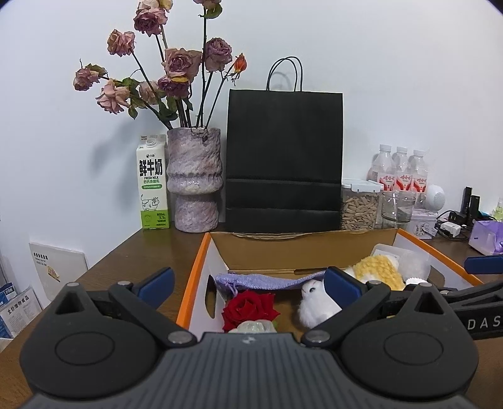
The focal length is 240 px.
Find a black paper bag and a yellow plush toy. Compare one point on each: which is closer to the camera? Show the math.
Black paper bag: pixel (284, 160), depth ≈ 48.6 cm
Yellow plush toy: pixel (377, 272), depth ≈ 20.5 cm
Depths: 20.5 < 48.6
Closer: yellow plush toy
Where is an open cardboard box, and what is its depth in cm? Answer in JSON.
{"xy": [302, 249], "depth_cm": 35.4}
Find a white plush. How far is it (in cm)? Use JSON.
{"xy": [316, 307], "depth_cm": 21.0}
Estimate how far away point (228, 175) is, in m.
0.498
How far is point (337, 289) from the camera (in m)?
0.117
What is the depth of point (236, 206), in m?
0.512
